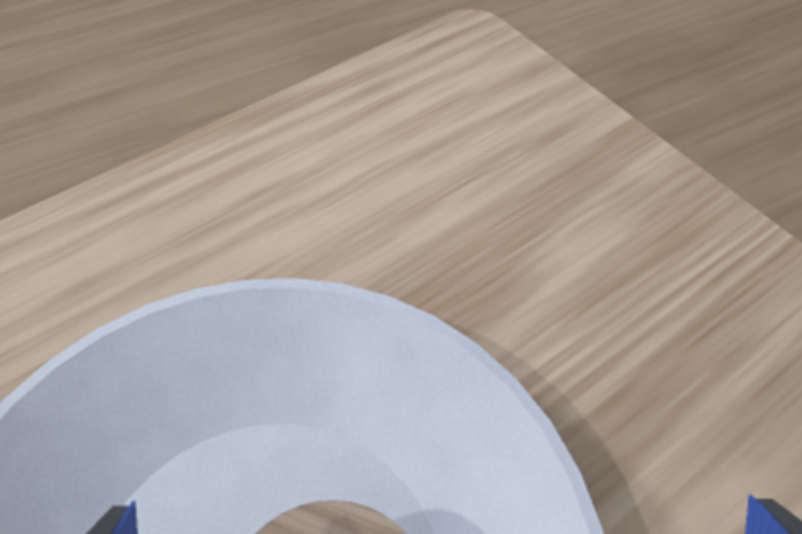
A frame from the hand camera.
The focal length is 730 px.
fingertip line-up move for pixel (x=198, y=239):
left: 6.8 cm, up: 1.8 cm
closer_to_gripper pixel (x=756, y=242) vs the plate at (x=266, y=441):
the plate
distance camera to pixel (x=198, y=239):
23.8 cm
